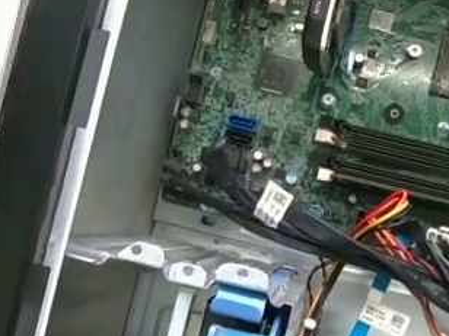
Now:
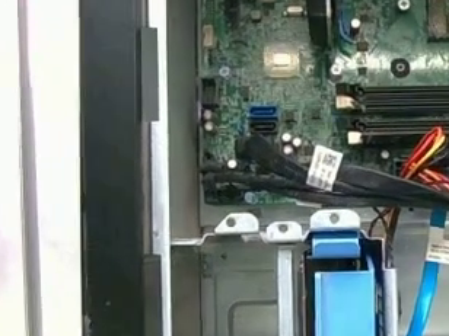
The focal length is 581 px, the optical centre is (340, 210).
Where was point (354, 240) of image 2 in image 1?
[259, 303]
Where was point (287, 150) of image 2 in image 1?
[256, 169]
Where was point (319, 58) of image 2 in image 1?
[315, 84]
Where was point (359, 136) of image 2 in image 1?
[329, 174]
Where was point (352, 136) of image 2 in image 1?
[322, 172]
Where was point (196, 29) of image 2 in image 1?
[200, 20]
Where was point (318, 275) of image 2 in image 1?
[213, 329]
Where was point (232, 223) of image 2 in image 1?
[138, 251]
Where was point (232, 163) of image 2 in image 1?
[197, 167]
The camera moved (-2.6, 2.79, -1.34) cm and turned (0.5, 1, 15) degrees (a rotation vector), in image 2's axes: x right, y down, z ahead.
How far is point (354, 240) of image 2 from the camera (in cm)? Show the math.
Same point in image 1: (259, 303)
Lens distortion: small
Without the rotation = (259, 303) rotated by (-0.5, -1, -15) degrees = (276, 328)
Shift in y = 328 − 240 = 88 px
Pixels from centre = 328 − 210 = 118 px
Depth = (focal length × move down − pixels from centre × move ahead) / shift = (581 × 2.79 − 118 × (-1.34)) / 88 = (1620.99 − (-158.12)) / 88 = 1779.11 / 88 = 20.2 cm
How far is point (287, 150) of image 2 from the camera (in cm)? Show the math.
Same point in image 1: (256, 169)
Lens distortion: small
Without the rotation = (256, 169) rotated by (-0.5, -1, -15) degrees = (239, 198)
Shift in x = 239 − 287 = -48 px
Pixels from centre = 239 − 340 = -101 px
Depth = (focal length × move right − pixels from centre × move ahead) / shift = (581 × (-2.6) − (-101) × (-1.34)) / (-48) = (-1510.6 − 135.34) / (-48) = -1645.94 / (-48) = 34.3 cm
